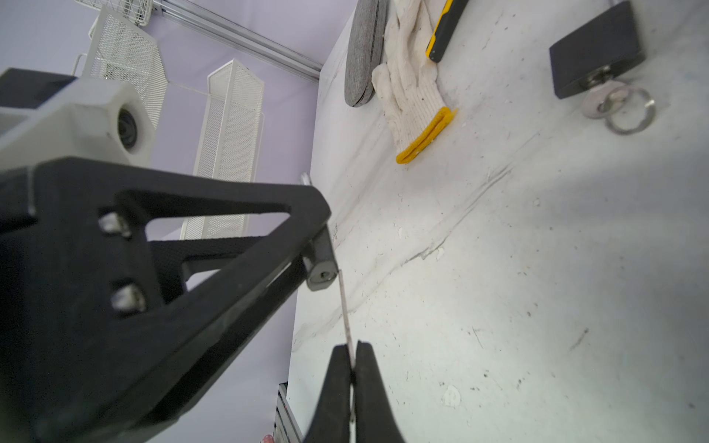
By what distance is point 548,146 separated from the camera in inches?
5.59

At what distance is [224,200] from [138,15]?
485 millimetres

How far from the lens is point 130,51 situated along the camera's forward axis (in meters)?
0.385

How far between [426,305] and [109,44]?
0.532 m

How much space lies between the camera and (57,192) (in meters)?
0.062

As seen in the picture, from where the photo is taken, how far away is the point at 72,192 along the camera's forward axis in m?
0.064

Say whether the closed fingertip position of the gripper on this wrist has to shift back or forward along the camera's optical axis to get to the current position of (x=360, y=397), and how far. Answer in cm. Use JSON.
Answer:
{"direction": "back", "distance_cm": 2.7}

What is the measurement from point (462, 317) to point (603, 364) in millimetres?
73

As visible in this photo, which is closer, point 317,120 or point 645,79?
point 645,79

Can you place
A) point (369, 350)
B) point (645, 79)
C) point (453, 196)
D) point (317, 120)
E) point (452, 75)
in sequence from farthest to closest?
point (317, 120)
point (452, 75)
point (453, 196)
point (645, 79)
point (369, 350)

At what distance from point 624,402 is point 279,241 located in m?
0.152

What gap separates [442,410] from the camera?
177mm

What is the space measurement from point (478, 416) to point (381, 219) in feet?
0.582

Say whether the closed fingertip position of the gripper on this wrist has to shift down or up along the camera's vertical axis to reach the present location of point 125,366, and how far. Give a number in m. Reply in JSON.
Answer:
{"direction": "up", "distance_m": 0.022}

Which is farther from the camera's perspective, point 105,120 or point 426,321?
point 426,321

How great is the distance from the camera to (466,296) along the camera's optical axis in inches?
6.86

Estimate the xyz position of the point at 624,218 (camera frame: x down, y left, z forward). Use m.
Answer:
(0.002, -0.122, 0.111)

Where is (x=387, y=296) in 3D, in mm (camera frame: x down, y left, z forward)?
(78, -38, 253)

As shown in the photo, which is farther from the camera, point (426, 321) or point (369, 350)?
point (426, 321)

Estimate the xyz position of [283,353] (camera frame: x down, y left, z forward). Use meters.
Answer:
(0.293, 0.149, 0.559)

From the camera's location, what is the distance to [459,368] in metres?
0.171

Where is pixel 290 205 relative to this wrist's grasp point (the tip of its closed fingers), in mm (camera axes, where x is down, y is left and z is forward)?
(-54, 21, -1)

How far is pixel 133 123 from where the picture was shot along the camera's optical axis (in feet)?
0.408

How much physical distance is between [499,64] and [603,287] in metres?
0.147

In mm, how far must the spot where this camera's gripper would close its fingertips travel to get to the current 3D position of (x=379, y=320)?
176

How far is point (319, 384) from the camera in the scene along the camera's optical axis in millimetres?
370

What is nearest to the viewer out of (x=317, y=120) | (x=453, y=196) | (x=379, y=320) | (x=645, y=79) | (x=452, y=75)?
(x=645, y=79)
